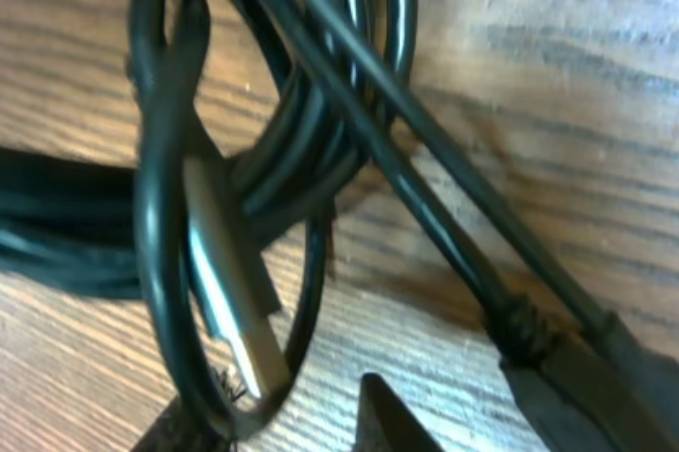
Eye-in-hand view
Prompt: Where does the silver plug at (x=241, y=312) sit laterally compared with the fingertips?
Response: 0.7 cm to the left, roughly.

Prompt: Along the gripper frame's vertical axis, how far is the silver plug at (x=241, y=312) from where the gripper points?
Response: Approximately 3.2 cm up.

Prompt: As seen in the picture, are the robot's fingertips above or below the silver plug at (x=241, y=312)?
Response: The robot's fingertips appear below the silver plug at (x=241, y=312) in the picture.

